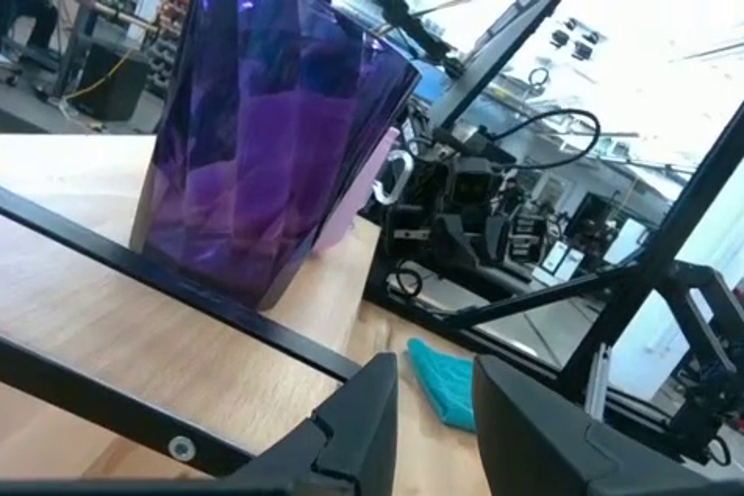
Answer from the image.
[request] How should the TCP move vertically in its camera image, up or down, to point straight at the dark purple tumbler @ (x=261, y=141)?
[reply] Up
[request] How much approach distance remains between the fingertips and the dark purple tumbler @ (x=261, y=141)?
[reply] 85 millimetres
[request] For the dark purple tumbler @ (x=261, y=141), what's the left/right correction for the gripper?
[reply] Left: 55 millimetres
